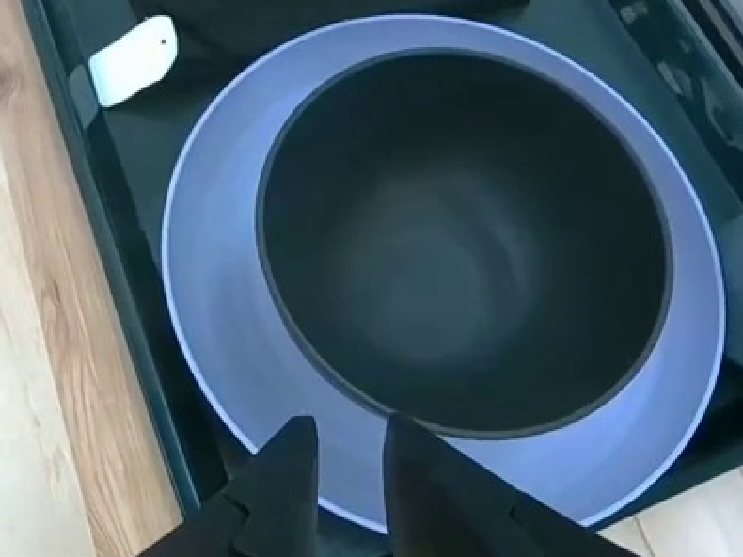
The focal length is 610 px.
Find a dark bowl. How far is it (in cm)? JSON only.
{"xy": [465, 254], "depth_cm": 27.4}
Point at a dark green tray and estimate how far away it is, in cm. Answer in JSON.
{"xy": [629, 31], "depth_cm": 36.7}
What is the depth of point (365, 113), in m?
0.239
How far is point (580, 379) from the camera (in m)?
0.216
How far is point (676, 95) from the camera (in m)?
0.353
